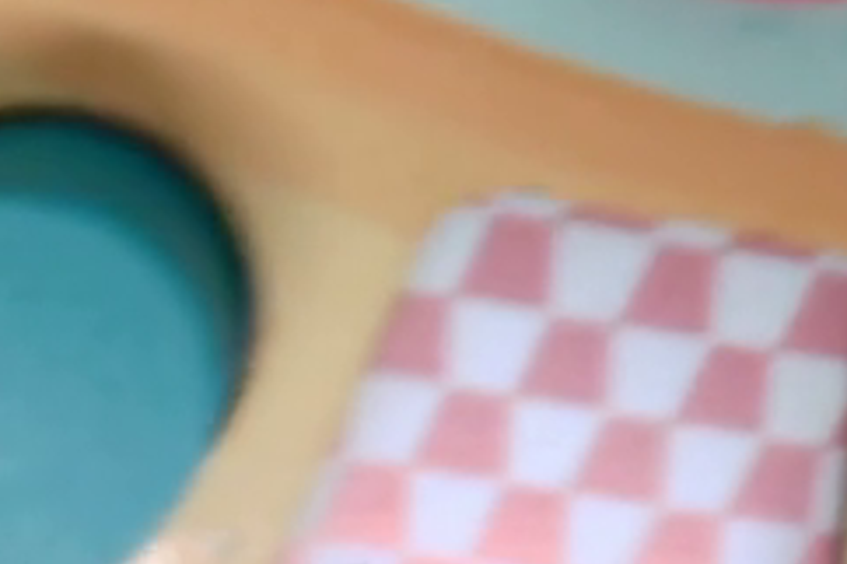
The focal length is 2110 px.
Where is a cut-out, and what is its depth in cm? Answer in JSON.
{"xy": [572, 530], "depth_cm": 12.3}
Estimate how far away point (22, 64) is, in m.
0.10
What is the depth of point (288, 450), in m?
0.12
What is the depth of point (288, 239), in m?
0.11
